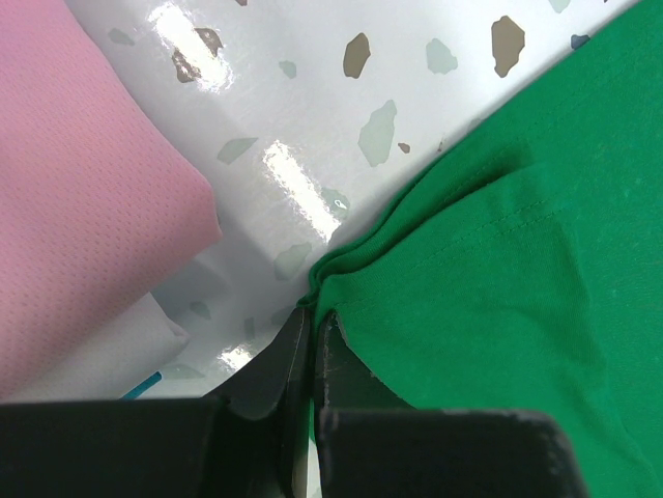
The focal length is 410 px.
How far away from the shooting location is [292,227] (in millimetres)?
141

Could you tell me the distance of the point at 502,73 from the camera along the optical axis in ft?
0.487

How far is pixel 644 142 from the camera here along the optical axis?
16.9cm

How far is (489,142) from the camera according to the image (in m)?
0.151

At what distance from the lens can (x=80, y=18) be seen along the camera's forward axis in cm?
10.8

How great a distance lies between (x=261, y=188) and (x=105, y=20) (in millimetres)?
62

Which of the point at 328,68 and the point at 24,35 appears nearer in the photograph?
the point at 24,35

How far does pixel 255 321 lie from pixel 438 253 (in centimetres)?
7.4

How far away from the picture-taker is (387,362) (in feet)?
0.546

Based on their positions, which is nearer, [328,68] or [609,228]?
[328,68]

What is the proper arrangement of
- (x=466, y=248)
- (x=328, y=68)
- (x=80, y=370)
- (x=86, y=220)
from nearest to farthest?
(x=86, y=220) < (x=80, y=370) < (x=328, y=68) < (x=466, y=248)

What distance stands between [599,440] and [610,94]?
17.8 cm

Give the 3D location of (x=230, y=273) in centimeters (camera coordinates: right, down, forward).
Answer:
(-3.7, 0.7, 13.9)

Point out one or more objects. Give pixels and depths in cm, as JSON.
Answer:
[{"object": "pink t-shirt", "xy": [83, 197], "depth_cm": 7.4}, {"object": "green hem", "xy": [342, 259], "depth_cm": 14.6}]

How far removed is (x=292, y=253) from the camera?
0.471ft

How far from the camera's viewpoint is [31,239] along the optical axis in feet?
0.233

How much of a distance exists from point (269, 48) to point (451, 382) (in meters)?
0.151

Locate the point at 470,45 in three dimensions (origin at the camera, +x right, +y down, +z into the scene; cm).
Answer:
(4.7, -7.3, 14.2)
